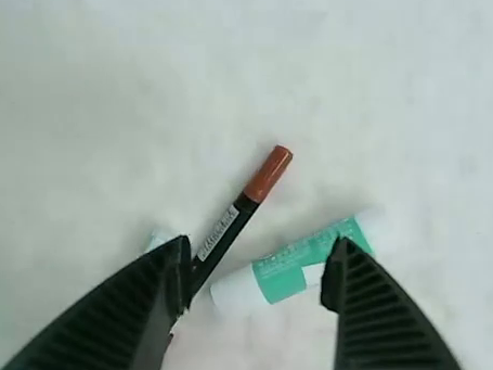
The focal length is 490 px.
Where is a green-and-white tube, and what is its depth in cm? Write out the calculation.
Location: (286, 272)
Edges: (216, 305), (385, 227)
Apparent size = sqrt((385 - 216)**2 + (305 - 227)**2) = 186 px
True size ~ 8.4 cm
Depth = focal length * true size / apparent size = 490 * 8.4 / 186 = 22.1 cm
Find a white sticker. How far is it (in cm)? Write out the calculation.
Location: (231, 213)
Edges: (198, 258), (235, 208)
Apparent size = sqrt((235 - 198)**2 + (258 - 208)**2) = 62 px
True size ~ 2.9 cm
Depth = focal length * true size / apparent size = 490 * 2.9 / 62 = 22.9 cm
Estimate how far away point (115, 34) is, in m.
0.225
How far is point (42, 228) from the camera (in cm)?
24.3
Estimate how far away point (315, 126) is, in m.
0.219
